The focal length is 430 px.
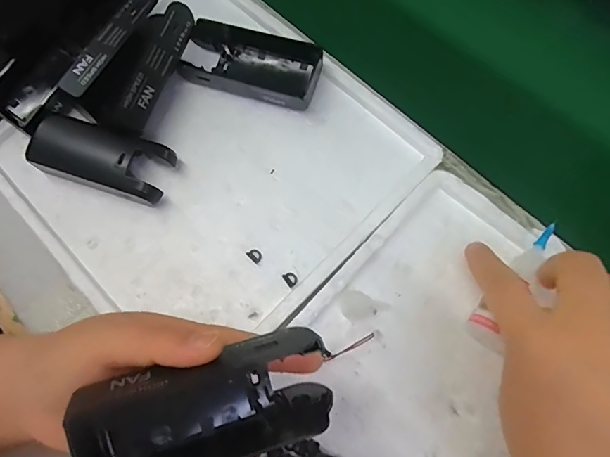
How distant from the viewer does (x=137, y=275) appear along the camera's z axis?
0.31 meters

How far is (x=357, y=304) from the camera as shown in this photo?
0.965ft

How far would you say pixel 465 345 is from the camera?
288 mm

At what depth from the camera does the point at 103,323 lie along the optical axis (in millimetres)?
199

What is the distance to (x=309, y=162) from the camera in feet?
1.09

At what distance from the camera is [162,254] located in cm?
30.9

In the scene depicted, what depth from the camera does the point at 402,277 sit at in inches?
11.80

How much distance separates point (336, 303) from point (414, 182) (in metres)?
0.10

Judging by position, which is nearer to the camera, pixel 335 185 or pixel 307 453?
pixel 307 453

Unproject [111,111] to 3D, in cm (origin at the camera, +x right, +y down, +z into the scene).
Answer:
(-13.8, -8.3, 29.8)

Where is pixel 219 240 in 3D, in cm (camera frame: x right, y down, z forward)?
(-6.2, 0.8, 31.0)

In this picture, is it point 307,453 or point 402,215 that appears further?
point 402,215

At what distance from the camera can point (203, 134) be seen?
32.6 cm

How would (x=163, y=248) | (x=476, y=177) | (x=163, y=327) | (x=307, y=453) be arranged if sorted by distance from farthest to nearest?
1. (x=476, y=177)
2. (x=163, y=248)
3. (x=307, y=453)
4. (x=163, y=327)

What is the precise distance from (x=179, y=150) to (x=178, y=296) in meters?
0.11

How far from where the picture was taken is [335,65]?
338mm

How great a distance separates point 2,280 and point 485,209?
36.3 centimetres

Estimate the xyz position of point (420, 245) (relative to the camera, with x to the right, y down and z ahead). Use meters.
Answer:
(0.078, 0.011, 0.305)

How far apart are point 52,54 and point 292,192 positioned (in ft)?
0.77

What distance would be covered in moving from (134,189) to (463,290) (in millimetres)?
236

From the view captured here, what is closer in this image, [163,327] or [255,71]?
[163,327]

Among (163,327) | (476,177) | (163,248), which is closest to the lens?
(163,327)

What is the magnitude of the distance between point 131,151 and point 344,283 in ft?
0.58
